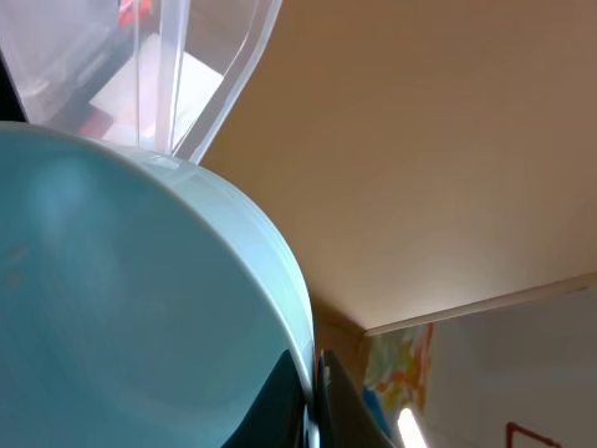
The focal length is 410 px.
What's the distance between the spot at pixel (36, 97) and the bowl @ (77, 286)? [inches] About 6.6 inches.
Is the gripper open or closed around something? Closed on the rim
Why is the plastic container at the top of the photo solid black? It isn't; it's clear plastic
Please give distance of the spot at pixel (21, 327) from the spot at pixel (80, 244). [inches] About 1.3 inches.
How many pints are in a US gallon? Eight
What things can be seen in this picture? Light blue bowl, black gripper tips, clear plastic container, tan panel, bright light, colourful patterned area
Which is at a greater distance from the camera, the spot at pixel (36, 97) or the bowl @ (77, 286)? The spot at pixel (36, 97).
